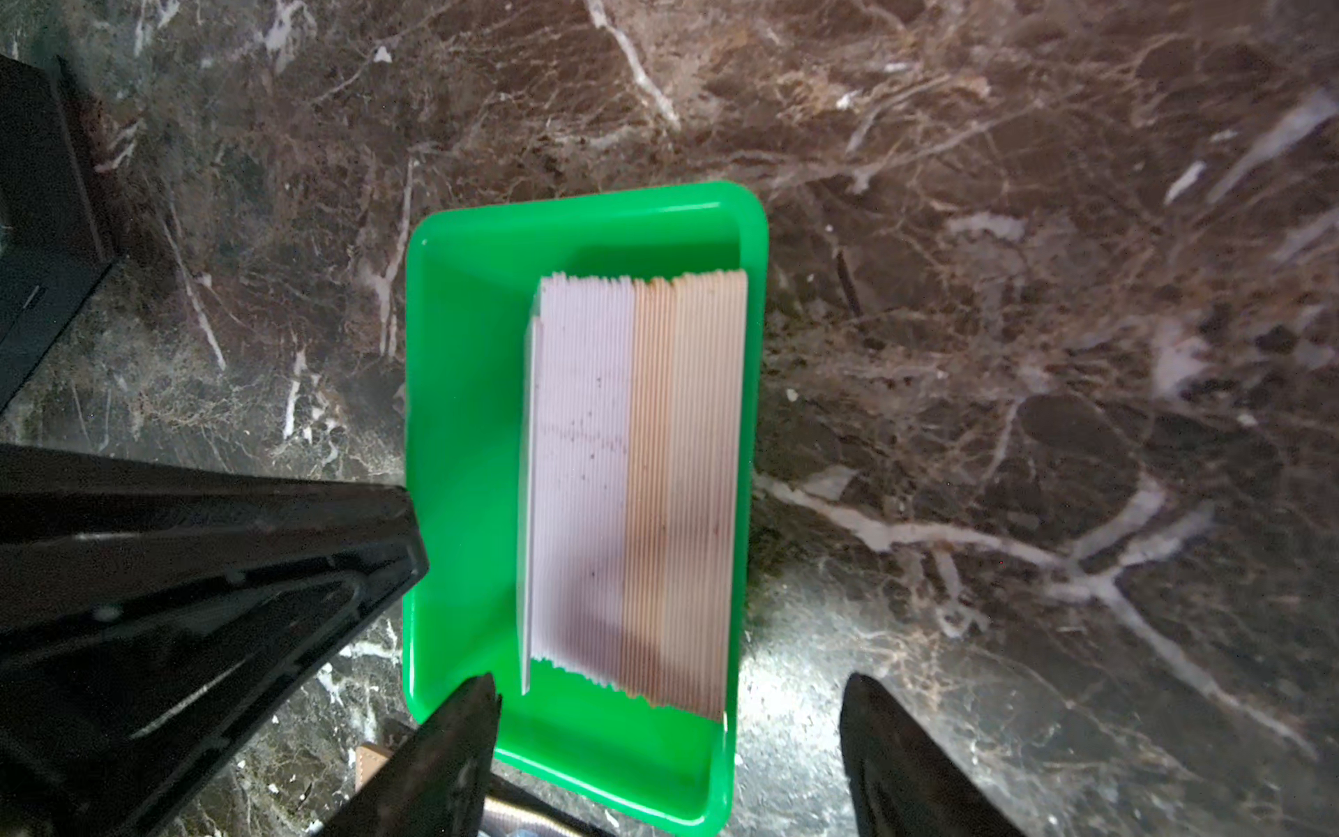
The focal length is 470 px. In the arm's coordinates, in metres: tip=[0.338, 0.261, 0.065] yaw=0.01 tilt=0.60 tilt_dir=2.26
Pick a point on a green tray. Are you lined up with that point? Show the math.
Green tray: at (464, 363)
Going straight down, the gripper lands at: (669, 691)
Error right in the picture ≈ -0.069 m
Error up in the picture ≈ 0.070 m
Picture right, in the arm's axes = (cos(yaw), sin(yaw)) = (cos(0.01), sin(0.01)) = (1.000, 0.010)
Picture up, in the arm's axes = (-sin(yaw), cos(yaw)) = (-0.010, 1.000)
Move = error right * picture right + error up * picture up = -0.069 * (1.000, 0.010) + 0.070 * (-0.010, 1.000) = (-0.070, 0.069) m
Goal = tip + move = (0.338, 0.261) + (-0.070, 0.069) = (0.268, 0.330) m
Distance to move = sqrt((-0.070)^2 + 0.069^2) = 0.098 m
Lined up (within 0.02 m)? 0.098 >= 0.02, so no
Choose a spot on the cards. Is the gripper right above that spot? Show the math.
Cards: at (637, 471)
Going straight down, the gripper lands at: (669, 691)
Error right in the picture ≈ -0.007 m
Error up in the picture ≈ 0.043 m
Picture right, in the arm's axes = (cos(yaw), sin(yaw)) = (cos(0.01), sin(0.01)) = (1.000, 0.010)
Picture up, in the arm's axes = (-sin(yaw), cos(yaw)) = (-0.010, 1.000)
Move = error right * picture right + error up * picture up = -0.007 * (1.000, 0.010) + 0.043 * (-0.010, 1.000) = (-0.007, 0.043) m
Goal = tip + move = (0.338, 0.261) + (-0.007, 0.043) = (0.331, 0.304) m
Distance to move = sqrt((-0.007)^2 + 0.043^2) = 0.044 m
Lined up (within 0.02 m)? 0.044 >= 0.02, so no
